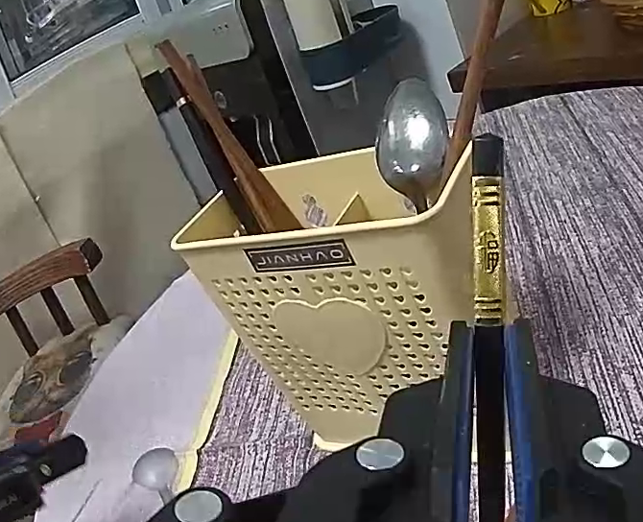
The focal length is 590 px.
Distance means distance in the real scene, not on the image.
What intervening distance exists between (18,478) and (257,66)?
75.6 cm

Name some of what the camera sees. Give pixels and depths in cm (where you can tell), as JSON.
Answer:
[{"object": "silver metal spoon", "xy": [411, 144], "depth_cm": 25.9}, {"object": "cream perforated plastic utensil holder", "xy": [332, 297], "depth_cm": 25.1}, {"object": "gold band", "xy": [488, 269]}]

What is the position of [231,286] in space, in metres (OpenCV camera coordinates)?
(-0.043, 0.012, 0.277)

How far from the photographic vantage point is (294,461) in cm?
34.8

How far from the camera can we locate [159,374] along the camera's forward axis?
19.32 inches

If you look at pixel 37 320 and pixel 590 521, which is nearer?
pixel 590 521

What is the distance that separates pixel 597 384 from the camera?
292mm

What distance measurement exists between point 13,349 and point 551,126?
3.001 ft

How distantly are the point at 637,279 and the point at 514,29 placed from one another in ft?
2.61

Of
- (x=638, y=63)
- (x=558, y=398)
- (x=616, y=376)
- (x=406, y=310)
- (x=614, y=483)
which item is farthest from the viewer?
(x=638, y=63)

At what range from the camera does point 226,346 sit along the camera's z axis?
1.593ft

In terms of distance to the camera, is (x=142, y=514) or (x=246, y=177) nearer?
(x=246, y=177)

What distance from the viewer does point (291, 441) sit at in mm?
364

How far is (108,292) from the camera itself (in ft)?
3.55

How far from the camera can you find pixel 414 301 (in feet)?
0.76

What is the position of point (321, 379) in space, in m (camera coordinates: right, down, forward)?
(-0.002, 0.061, 0.302)

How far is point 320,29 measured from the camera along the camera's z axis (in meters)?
0.84

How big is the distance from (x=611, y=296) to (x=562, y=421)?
292 millimetres
